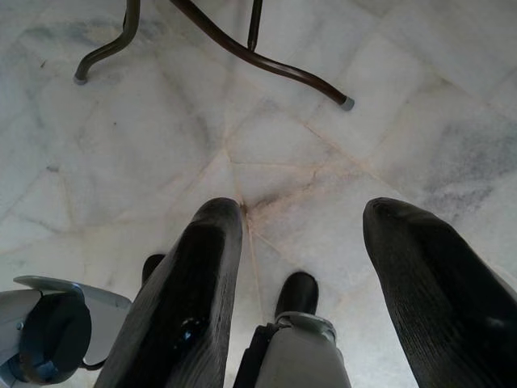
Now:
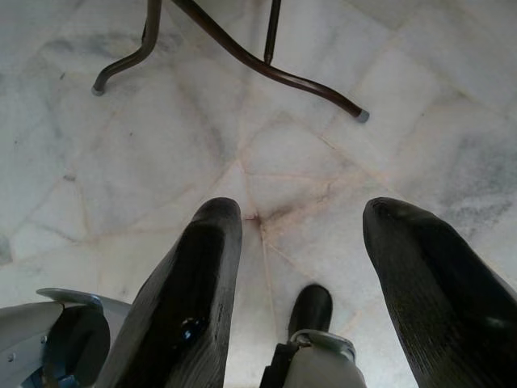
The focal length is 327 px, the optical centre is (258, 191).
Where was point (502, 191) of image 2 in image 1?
[483, 178]
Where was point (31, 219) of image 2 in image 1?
[14, 211]
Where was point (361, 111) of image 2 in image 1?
[346, 98]
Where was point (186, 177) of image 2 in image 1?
[171, 166]
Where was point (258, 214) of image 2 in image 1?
[244, 203]
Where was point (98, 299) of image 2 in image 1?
[80, 287]
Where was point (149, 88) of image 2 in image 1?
[132, 77]
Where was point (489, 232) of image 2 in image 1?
[471, 217]
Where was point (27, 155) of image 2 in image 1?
[8, 146]
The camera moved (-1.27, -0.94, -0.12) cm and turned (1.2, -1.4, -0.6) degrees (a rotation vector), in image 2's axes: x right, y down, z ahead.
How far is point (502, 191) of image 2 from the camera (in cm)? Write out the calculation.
In image 1: (483, 178)
Lens distortion: small
Without the rotation = (483, 178) rotated by (-1.2, 1.4, 0.6) degrees = (495, 187)
Shift in x = 495 - 502 = -7 px, too small to triangulate
Depth by eye ≈ 62.6 cm
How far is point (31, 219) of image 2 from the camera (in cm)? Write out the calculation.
In image 1: (14, 211)
Lens distortion: small
Without the rotation = (14, 211) rotated by (-1.2, 1.4, 0.6) degrees = (26, 215)
Shift in x = 26 - 31 = -5 px, too small to triangulate
Depth by eye ≈ 79.1 cm
